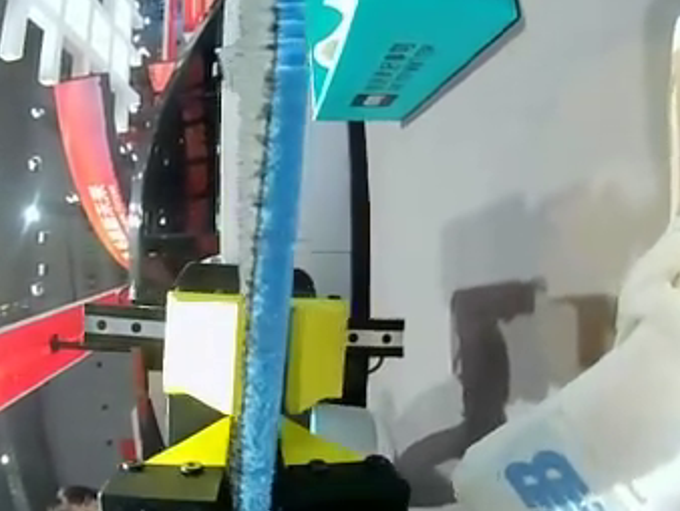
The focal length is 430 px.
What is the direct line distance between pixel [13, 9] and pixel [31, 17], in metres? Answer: Somewhere around 0.48 m.
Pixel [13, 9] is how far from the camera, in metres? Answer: I'd say 4.40 m.
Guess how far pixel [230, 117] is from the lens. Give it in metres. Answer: Close to 2.49 m.
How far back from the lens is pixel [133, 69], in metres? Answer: Maybe 6.27 m.
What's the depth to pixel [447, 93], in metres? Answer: Looks like 0.47 m.
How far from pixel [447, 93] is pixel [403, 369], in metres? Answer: Straight line: 0.43 m.
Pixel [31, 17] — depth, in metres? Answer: I'd say 4.88 m.
